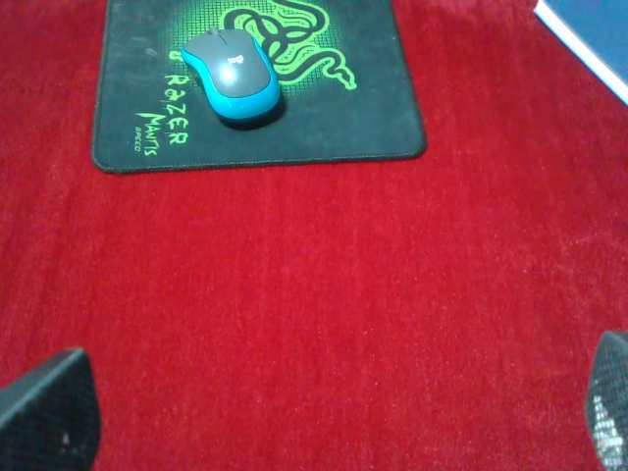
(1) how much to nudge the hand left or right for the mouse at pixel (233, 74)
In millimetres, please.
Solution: Left by 64 mm
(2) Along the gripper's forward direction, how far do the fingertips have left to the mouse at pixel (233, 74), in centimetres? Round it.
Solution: Approx. 34 cm
